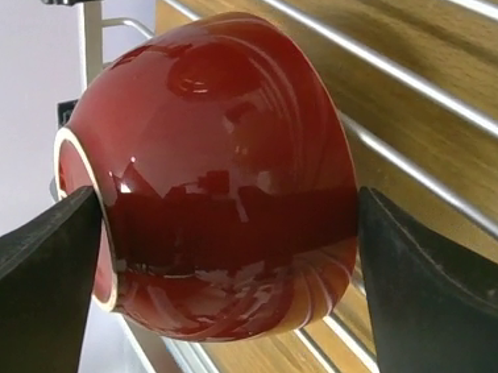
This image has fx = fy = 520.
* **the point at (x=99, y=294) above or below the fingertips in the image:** below
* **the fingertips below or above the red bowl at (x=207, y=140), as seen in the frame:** below
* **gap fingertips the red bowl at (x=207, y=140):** 2.9 centimetres
